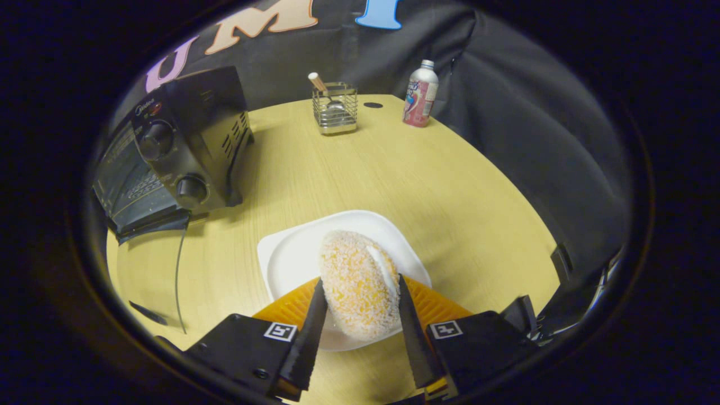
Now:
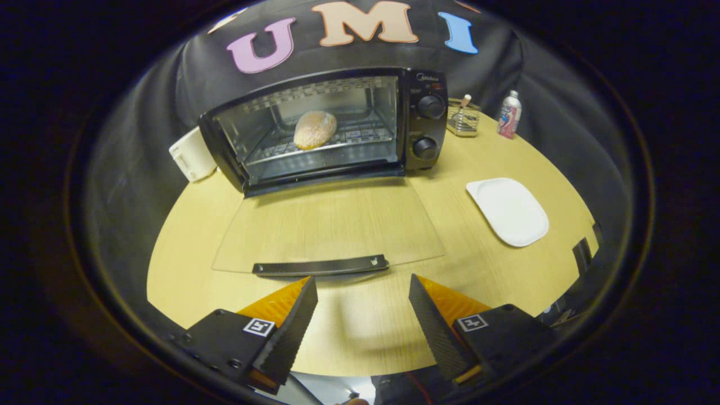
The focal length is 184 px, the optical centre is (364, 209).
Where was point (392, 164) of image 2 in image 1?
[183, 210]
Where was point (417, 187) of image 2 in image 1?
[211, 237]
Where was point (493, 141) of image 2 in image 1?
[385, 134]
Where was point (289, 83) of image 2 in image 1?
moved
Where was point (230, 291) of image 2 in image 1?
out of view
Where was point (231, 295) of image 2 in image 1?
out of view
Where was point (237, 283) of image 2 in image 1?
out of view
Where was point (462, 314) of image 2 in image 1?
on the gripper
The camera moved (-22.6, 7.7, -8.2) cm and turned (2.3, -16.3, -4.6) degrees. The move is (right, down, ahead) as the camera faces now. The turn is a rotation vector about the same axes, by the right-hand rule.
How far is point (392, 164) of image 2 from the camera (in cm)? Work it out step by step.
In image 1: (183, 210)
Lens distortion: too large to triangulate
Depth by eye ≈ 28.2 cm
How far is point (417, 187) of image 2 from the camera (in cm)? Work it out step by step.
In image 1: (211, 237)
Lens distortion: too large to triangulate
Depth by eye ≈ 29.8 cm
